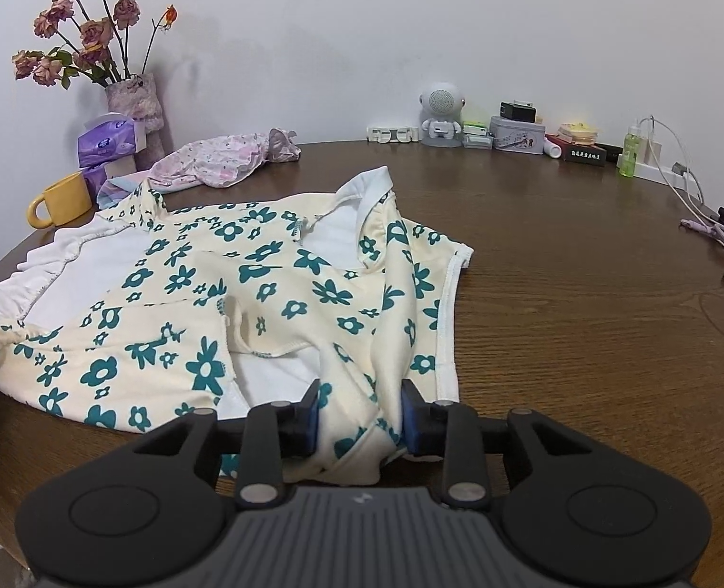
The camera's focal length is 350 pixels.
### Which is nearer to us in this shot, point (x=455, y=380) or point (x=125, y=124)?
point (x=455, y=380)

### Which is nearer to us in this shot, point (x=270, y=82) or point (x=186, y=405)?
point (x=186, y=405)

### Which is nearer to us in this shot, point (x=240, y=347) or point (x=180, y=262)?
point (x=240, y=347)

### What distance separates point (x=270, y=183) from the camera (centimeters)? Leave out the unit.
48

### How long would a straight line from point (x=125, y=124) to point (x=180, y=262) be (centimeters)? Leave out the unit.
48

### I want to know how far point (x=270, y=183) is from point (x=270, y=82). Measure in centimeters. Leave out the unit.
34

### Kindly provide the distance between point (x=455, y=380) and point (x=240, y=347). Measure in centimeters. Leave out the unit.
12

